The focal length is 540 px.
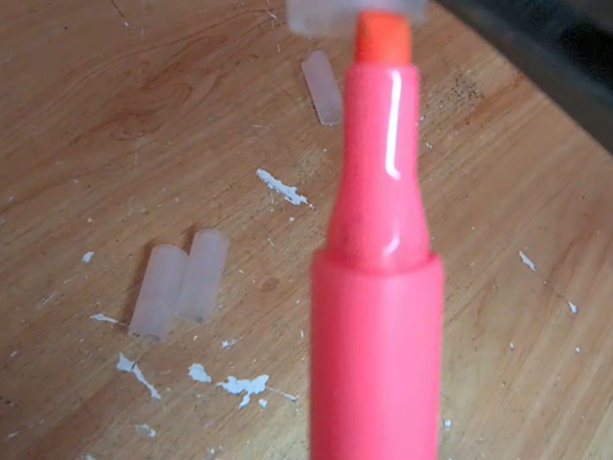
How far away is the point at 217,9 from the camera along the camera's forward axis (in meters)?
0.306

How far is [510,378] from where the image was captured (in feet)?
0.864

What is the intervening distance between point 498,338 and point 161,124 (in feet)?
0.640

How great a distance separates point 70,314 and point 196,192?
2.85 inches

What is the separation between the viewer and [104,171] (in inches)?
10.10

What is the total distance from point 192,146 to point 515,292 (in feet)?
0.592

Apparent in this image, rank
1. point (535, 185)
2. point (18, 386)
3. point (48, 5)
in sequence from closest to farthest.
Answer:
1. point (18, 386)
2. point (48, 5)
3. point (535, 185)

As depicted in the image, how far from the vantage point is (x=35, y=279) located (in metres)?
0.234

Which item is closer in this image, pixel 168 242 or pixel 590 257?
pixel 168 242

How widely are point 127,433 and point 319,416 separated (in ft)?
0.594

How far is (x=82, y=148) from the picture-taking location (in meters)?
0.258

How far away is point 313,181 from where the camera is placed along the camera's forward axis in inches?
10.98

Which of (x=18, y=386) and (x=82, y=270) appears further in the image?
(x=82, y=270)

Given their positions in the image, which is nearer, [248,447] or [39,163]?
[248,447]

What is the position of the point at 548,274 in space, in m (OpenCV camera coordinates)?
(0.135, 0.022, 0.291)

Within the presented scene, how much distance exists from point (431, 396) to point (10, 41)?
28.0 cm

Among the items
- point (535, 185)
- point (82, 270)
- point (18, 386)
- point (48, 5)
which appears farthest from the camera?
point (535, 185)

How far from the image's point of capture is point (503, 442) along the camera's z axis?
0.251 m

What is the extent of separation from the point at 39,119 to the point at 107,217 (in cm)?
5.5

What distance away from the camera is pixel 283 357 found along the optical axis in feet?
0.799

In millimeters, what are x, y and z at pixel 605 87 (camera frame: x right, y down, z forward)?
(41, -18, 70)

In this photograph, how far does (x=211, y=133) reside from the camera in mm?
276

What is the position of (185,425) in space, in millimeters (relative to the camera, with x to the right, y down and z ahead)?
(-46, 72, 226)
